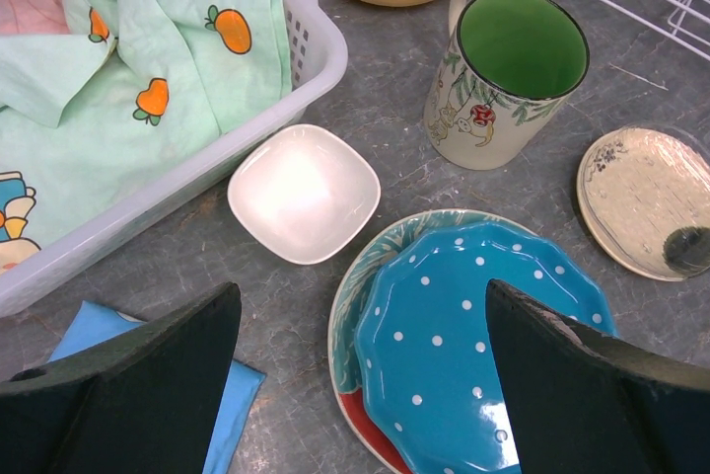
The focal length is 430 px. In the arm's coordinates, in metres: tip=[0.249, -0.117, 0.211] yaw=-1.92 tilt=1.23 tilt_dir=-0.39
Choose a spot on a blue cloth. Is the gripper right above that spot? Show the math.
Blue cloth: pixel (100, 323)
Where the gripper would land: (340, 343)
Gap right in the image ~ -0.175 m
Gap up in the image ~ 0.014 m
Image right, in the arm's axes = (cos(yaw), sin(yaw)) = (cos(-1.92), sin(-1.92)) = (-0.342, -0.940)
Image up, in the arm's axes = (-sin(yaw), cos(yaw)) = (0.940, -0.342)
Move = gap right * image right + gap up * image up = -0.175 * (-0.342, -0.940) + 0.014 * (0.940, -0.342) = (0.073, 0.160) m
Goal = tip + move = (0.249, -0.117) + (0.073, 0.160) = (0.322, 0.043) m
Length of the move = sqrt(0.073**2 + 0.160**2) = 0.176 m
Lined up (within 0.02 m)? 0.176 >= 0.02, so no
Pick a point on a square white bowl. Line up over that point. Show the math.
Square white bowl: pixel (303, 183)
Where the gripper would land: (340, 343)
Gap right in the image ~ -0.033 m
Gap up in the image ~ 0.128 m
Image right, in the arm's axes = (cos(yaw), sin(yaw)) = (cos(-1.92), sin(-1.92)) = (-0.342, -0.940)
Image up, in the arm's axes = (-sin(yaw), cos(yaw)) = (0.940, -0.342)
Move = gap right * image right + gap up * image up = -0.033 * (-0.342, -0.940) + 0.128 * (0.940, -0.342) = (0.132, -0.013) m
Goal = tip + move = (0.249, -0.117) + (0.132, -0.013) = (0.381, -0.130) m
Length of the move = sqrt(0.132**2 + (-0.013)**2) = 0.133 m
Lined up before moving (within 0.02 m)? 0.133 >= 0.02, so no
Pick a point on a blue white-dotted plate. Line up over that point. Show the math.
Blue white-dotted plate: pixel (434, 402)
Where the gripper would land: (340, 343)
Gap right in the image ~ 0.067 m
Gap up in the image ~ -0.041 m
Image right, in the arm's axes = (cos(yaw), sin(yaw)) = (cos(-1.92), sin(-1.92)) = (-0.342, -0.940)
Image up, in the arm's axes = (-sin(yaw), cos(yaw)) = (0.940, -0.342)
Move = gap right * image right + gap up * image up = 0.067 * (-0.342, -0.940) + (-0.041) * (0.940, -0.342) = (-0.061, -0.049) m
Goal = tip + move = (0.249, -0.117) + (-0.061, -0.049) = (0.188, -0.166) m
Length of the move = sqrt((-0.061)**2 + (-0.049)**2) = 0.078 m
Lined up before moving (within 0.02 m)? 0.078 >= 0.02, so no
